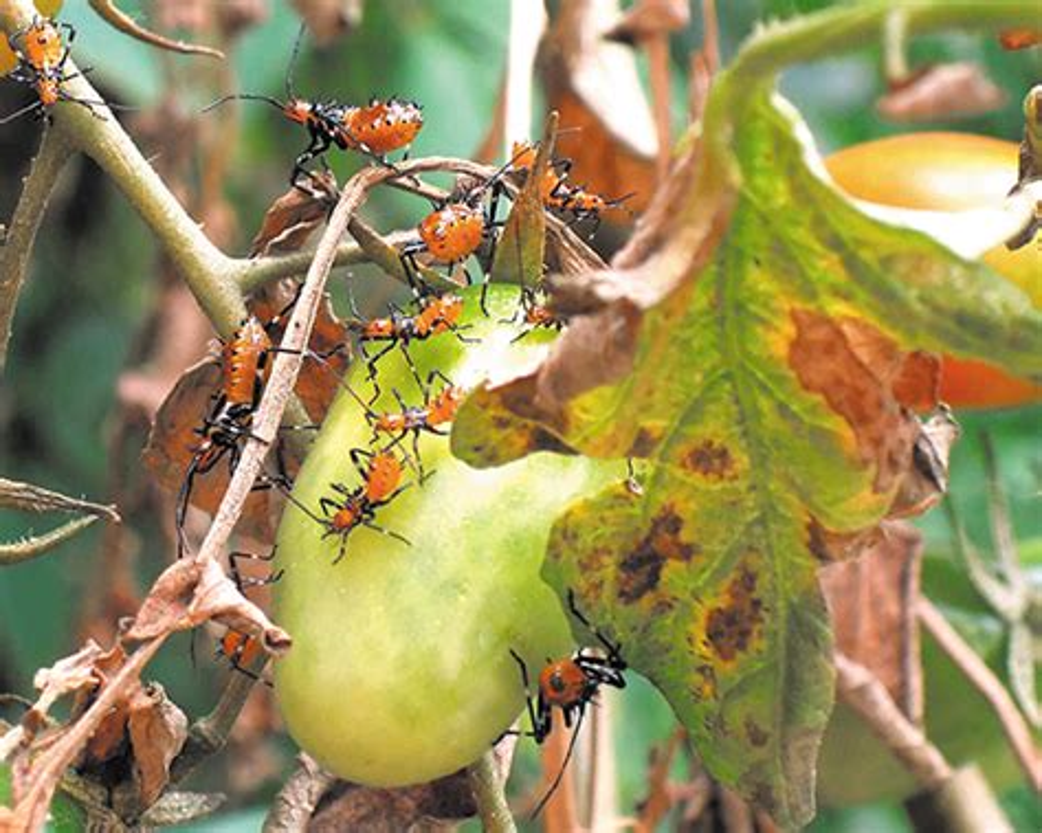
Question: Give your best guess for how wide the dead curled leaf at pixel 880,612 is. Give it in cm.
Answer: 1.1cm

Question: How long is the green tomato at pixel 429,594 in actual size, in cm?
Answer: 4.8cm

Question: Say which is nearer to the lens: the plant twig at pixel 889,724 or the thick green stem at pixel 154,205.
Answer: the thick green stem

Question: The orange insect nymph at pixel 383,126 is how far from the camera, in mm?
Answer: 337mm

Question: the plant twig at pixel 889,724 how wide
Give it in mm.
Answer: 5mm

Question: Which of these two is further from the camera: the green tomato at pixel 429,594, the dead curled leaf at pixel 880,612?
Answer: the dead curled leaf

